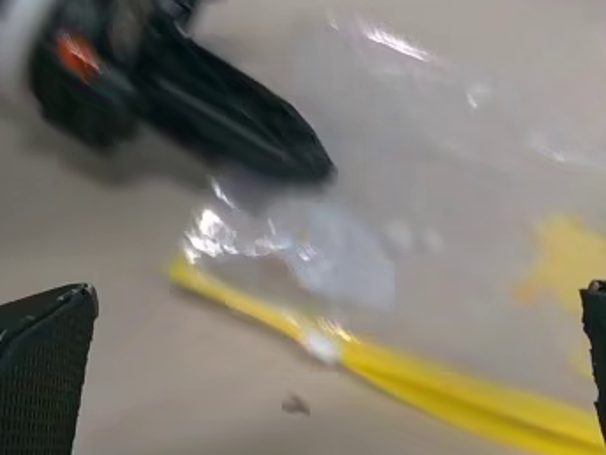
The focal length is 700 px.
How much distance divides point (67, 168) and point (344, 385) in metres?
0.131

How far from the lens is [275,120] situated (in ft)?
0.819

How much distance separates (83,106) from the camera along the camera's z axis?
225 millimetres

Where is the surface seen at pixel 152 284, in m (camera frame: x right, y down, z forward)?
(-0.051, 0.020, 0.233)

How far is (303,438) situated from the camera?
207 millimetres

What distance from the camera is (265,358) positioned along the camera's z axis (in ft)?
0.735

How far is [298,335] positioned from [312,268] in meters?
0.031

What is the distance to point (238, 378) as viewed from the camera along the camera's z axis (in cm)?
21.6

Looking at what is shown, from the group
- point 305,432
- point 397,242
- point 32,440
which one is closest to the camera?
point 32,440

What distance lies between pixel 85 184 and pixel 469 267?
0.499ft

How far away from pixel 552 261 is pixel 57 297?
0.245m

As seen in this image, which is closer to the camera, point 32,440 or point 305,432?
point 32,440

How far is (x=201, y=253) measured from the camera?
248 mm

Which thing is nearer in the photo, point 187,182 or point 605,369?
point 605,369

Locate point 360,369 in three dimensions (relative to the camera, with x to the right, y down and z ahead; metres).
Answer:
(0.019, 0.047, 0.231)

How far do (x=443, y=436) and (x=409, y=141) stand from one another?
0.146 m

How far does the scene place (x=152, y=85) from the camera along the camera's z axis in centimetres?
23.5

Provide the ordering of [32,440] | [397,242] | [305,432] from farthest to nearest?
[397,242] → [305,432] → [32,440]

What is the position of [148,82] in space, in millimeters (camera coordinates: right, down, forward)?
(-53, -49, 235)

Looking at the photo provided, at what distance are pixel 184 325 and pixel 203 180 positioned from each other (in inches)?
2.74

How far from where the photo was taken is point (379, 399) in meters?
0.226

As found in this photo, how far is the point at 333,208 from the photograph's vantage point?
281 millimetres
